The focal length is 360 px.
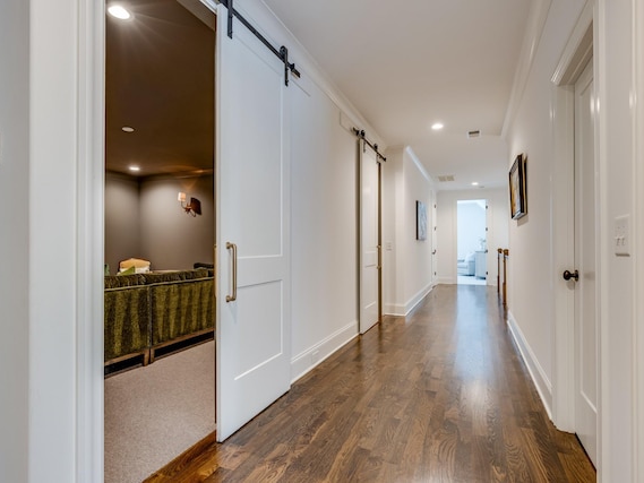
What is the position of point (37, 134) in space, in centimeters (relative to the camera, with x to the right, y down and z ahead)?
(-91, -34, 113)

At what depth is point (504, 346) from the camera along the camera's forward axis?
3.66 metres

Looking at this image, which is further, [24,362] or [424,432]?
[424,432]

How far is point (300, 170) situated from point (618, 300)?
217cm

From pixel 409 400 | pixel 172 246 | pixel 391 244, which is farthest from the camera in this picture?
pixel 172 246

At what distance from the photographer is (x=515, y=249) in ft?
13.4

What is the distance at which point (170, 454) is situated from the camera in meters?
1.75

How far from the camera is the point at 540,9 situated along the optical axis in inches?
88.1

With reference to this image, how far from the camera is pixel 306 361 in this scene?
2918 millimetres

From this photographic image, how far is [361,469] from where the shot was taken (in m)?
1.64

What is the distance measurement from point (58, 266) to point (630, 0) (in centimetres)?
189

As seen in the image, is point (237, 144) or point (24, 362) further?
point (237, 144)

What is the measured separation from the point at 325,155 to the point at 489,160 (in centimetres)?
439

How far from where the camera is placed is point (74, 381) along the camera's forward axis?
1.21 metres

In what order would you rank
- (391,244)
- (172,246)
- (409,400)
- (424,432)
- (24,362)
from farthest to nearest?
(172,246), (391,244), (409,400), (424,432), (24,362)

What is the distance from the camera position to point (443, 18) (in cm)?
243

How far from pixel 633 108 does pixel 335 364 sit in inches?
105

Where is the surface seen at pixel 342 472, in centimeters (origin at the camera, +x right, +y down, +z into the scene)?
(9, 104, 163)

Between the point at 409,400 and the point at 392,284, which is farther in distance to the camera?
the point at 392,284

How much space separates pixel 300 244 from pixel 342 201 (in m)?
1.05

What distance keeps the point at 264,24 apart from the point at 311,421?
97.6 inches

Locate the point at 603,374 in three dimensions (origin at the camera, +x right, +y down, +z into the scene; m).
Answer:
(0.97, 0.46, 1.27)

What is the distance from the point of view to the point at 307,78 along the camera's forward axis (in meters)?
2.95
